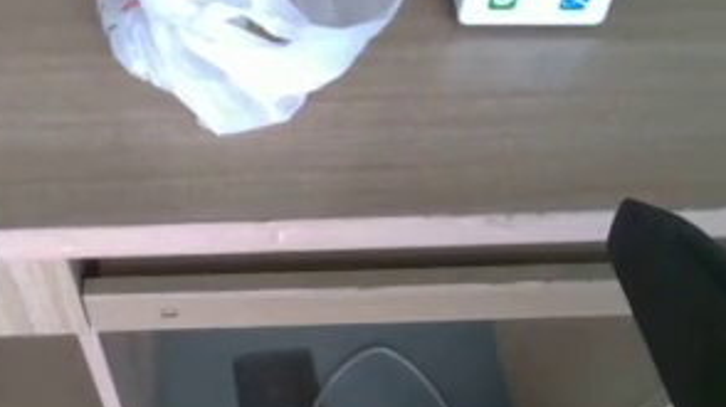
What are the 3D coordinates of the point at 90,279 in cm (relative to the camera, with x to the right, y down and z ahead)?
(-17.3, 4.9, 50.2)

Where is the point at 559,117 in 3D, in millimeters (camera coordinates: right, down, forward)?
(109, -48, 511)

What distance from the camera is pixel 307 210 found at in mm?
442

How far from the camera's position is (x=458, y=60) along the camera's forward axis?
0.531m

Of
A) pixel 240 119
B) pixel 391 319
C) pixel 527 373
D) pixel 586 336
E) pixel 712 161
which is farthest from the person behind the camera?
pixel 527 373

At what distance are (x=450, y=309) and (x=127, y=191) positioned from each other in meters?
0.242

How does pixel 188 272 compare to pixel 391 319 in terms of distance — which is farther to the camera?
pixel 391 319

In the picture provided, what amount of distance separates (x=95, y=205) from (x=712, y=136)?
351 millimetres

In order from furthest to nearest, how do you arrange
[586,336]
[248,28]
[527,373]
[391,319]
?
[527,373] → [586,336] → [391,319] → [248,28]

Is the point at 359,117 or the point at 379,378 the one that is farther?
the point at 379,378

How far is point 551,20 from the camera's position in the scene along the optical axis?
55.0cm

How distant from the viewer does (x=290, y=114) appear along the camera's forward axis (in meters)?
0.474

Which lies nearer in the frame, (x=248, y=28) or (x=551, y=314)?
(x=248, y=28)

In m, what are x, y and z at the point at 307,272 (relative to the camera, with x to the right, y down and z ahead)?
(-0.038, 0.045, 0.530)

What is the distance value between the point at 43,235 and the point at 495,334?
2.921ft

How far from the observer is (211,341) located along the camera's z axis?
1.156m

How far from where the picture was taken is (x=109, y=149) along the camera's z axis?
450 millimetres

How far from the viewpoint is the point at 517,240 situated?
475 mm

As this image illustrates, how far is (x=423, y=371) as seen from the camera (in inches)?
45.61

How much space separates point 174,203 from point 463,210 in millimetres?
154

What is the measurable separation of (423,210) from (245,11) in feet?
0.466

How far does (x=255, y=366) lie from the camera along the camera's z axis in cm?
112.7

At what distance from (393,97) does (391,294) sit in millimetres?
126
